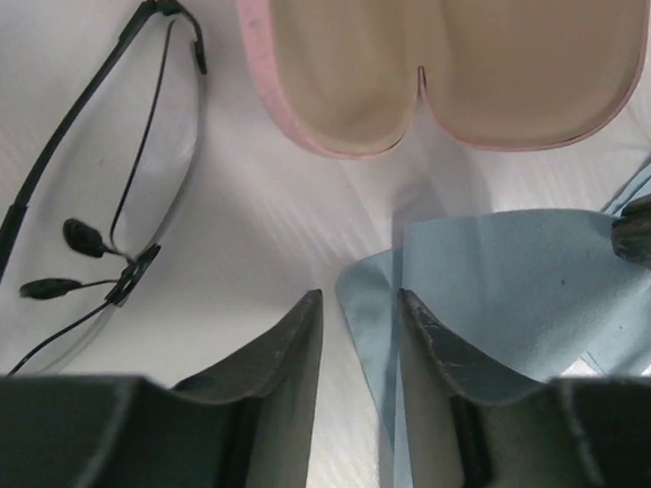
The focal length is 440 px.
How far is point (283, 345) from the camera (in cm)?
9.6
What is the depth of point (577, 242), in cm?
11.8
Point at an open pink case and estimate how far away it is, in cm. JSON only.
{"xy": [451, 53], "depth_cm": 13.8}
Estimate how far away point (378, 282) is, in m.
0.156
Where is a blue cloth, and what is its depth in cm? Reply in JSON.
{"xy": [530, 291], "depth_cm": 13.0}
